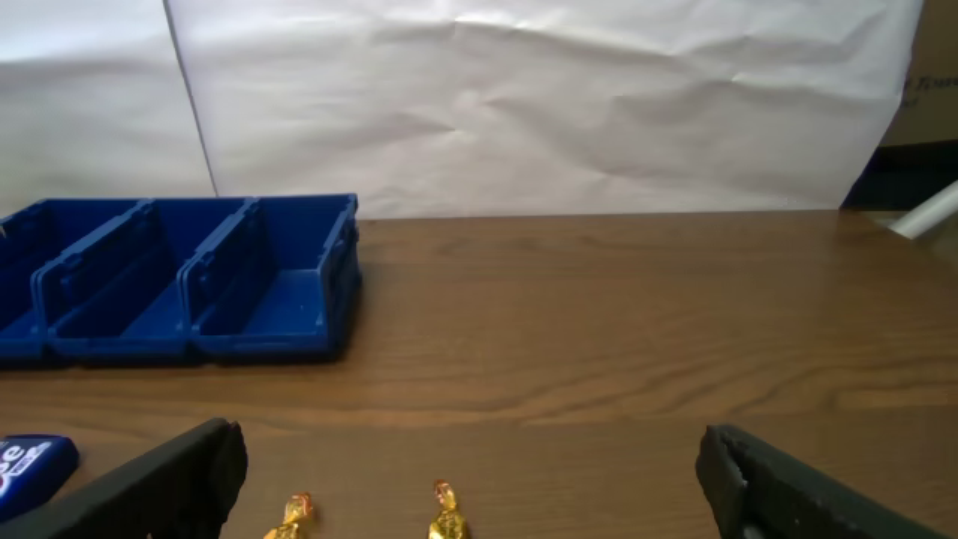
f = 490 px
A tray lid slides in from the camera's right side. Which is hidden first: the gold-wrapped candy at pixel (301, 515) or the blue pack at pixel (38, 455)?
the gold-wrapped candy
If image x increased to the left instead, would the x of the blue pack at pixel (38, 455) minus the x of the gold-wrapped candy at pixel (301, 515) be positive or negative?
positive
